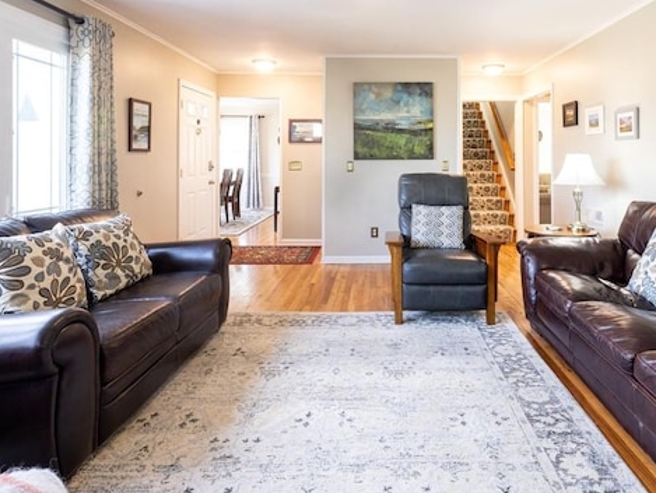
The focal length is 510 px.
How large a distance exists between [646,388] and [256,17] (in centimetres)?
411

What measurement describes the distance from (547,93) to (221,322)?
476 centimetres

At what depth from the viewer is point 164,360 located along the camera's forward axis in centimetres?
258

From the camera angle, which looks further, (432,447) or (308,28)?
(308,28)

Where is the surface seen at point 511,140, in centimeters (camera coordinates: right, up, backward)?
(285, 164, -764)

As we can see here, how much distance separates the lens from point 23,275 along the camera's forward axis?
2.22 meters

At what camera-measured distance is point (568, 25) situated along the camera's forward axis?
4.43 meters

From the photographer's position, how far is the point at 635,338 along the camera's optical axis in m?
1.91

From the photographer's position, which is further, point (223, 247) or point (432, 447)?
point (223, 247)

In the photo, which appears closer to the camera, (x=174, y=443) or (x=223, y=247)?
(x=174, y=443)

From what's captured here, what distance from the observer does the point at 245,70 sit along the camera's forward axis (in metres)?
7.01

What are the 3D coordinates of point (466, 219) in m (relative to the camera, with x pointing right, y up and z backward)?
(1.17, 0.23, -4.16)

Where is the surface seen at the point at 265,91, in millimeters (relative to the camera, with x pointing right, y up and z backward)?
(-850, 2126, -7099)

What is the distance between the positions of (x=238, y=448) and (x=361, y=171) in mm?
4404

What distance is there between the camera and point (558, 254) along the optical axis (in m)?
3.13

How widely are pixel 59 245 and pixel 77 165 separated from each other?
161 centimetres

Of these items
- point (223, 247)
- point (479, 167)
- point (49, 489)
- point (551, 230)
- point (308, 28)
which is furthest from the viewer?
point (479, 167)

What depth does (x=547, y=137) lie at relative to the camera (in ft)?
26.7

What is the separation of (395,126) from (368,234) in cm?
131

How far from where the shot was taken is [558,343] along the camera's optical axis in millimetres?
2762

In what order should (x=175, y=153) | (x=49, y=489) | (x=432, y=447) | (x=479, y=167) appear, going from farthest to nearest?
(x=479, y=167)
(x=175, y=153)
(x=432, y=447)
(x=49, y=489)

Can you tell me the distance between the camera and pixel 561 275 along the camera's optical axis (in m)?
2.91

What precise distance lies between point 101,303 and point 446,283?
2.17 metres
